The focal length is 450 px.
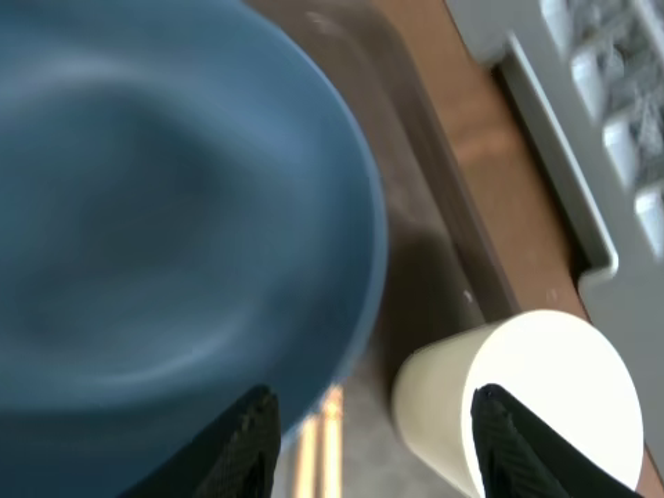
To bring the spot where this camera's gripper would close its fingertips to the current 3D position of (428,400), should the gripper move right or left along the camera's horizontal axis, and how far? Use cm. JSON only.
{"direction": "right", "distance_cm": 3.0}

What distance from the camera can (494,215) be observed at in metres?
0.262

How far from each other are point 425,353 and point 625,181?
0.138m

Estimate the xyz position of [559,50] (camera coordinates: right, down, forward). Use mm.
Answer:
(121, -106, 228)

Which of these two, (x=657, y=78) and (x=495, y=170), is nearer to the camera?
(x=657, y=78)

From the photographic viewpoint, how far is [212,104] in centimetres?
21.0

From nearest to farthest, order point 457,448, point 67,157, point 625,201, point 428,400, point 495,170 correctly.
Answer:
1. point 457,448
2. point 428,400
3. point 67,157
4. point 625,201
5. point 495,170

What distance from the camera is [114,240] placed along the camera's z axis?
199mm

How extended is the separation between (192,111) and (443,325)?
0.531ft

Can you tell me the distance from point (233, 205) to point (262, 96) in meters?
0.051

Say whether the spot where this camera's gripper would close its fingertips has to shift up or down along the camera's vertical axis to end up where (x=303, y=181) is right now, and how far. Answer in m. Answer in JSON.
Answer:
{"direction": "up", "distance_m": 0.064}

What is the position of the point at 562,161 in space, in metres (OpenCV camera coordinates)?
(0.136, -0.052, 0.253)

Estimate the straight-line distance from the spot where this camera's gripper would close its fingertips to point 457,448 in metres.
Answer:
0.065

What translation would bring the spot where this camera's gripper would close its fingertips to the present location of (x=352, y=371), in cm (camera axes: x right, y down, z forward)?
(0.2, 2.5, 12.0)

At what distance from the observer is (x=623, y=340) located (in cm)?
24.8

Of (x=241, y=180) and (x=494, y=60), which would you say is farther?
(x=494, y=60)

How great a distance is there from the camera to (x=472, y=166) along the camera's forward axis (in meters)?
0.266

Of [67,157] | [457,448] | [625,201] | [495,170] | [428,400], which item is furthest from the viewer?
[495,170]

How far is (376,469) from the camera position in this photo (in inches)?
8.18

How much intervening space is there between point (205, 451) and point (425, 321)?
6.91 inches

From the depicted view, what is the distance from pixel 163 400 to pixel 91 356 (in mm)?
33

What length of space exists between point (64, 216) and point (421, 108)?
18.8 cm

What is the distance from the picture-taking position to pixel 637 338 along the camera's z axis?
241 millimetres

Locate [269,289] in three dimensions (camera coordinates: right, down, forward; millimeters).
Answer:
(-28, 19, 210)

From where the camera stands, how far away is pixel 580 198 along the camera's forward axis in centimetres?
24.9

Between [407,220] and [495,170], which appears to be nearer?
[407,220]

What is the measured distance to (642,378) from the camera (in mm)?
245
